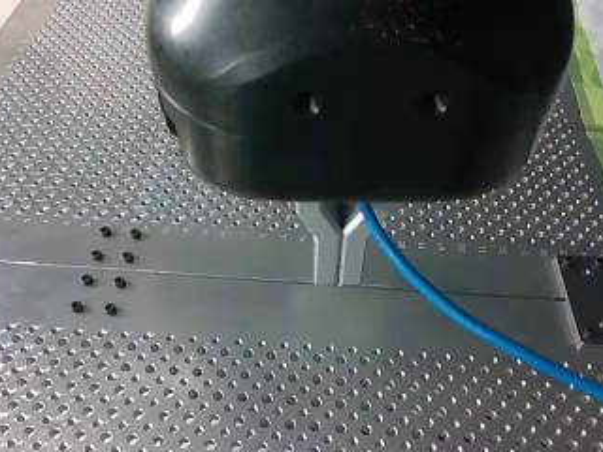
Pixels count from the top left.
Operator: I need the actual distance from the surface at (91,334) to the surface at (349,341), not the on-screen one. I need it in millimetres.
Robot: Just about 225 millimetres.
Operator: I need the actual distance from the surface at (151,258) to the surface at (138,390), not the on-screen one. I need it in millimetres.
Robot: Just about 138 millimetres.
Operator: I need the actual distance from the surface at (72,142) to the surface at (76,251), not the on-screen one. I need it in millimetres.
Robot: Just about 169 millimetres.
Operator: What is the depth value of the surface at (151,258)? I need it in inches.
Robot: Maybe 21.8 inches.
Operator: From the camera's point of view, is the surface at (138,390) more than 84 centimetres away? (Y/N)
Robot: N
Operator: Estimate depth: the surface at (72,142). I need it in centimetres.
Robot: Maybe 66.5 centimetres.
